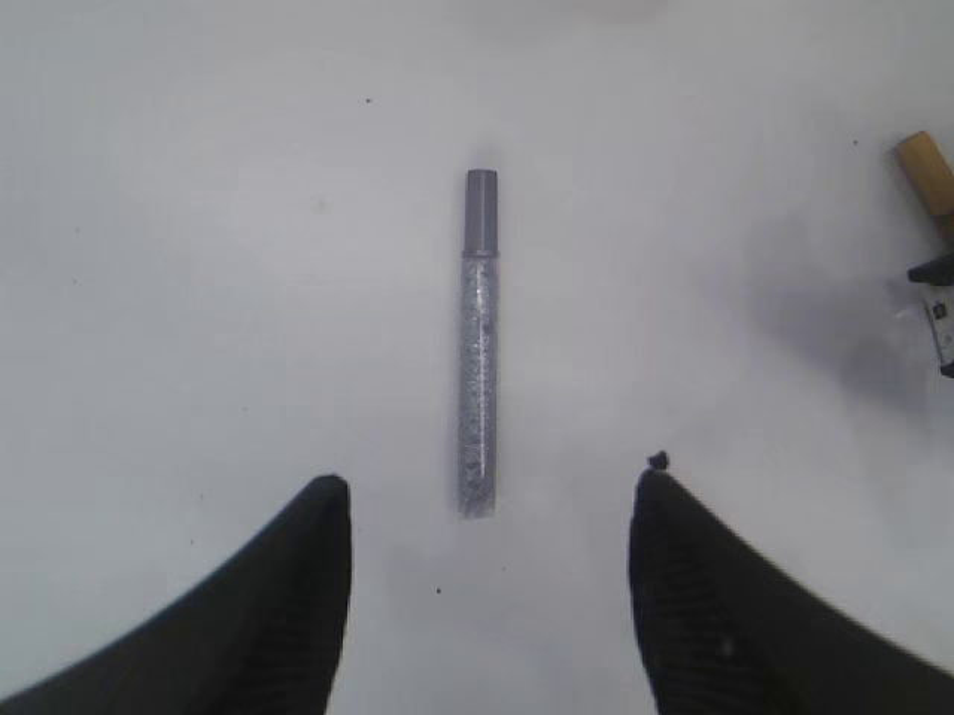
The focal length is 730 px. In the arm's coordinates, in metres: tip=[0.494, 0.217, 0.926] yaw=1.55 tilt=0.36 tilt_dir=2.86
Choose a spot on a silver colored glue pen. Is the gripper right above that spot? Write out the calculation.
Silver colored glue pen: pixel (479, 297)
Where the gripper would land: (447, 415)
Error right in the image ≈ 0.011 m
Error up in the image ≈ 0.045 m
Image right, in the arm's axes = (cos(yaw), sin(yaw)) = (cos(1.55), sin(1.55)) = (0.021, 1.000)
Image up, in the arm's axes = (-sin(yaw), cos(yaw)) = (-1.000, 0.021)
Move = error right × image right + error up × image up = 0.011 × (0.021, 1.000) + 0.045 × (-1.000, 0.021) = (-0.045, 0.012) m
New position = tip + move = (0.494, 0.217) + (-0.045, 0.012) = (0.449, 0.229) m
Distance to move = √((-0.045)² + 0.012²) = 0.047 m
Lined up (within 0.02 m)? 0.047 ≥ 0.02, so no
